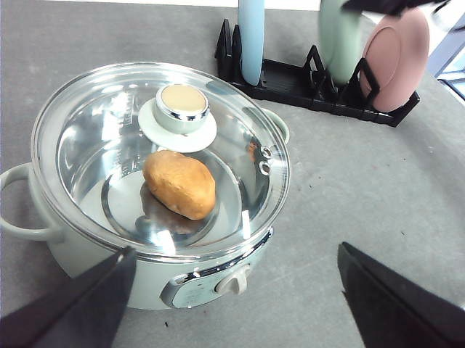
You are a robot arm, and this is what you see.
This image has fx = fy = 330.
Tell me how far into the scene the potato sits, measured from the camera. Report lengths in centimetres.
34.4 centimetres
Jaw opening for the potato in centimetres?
6.1 centimetres
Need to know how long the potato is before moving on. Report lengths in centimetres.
8.7 centimetres
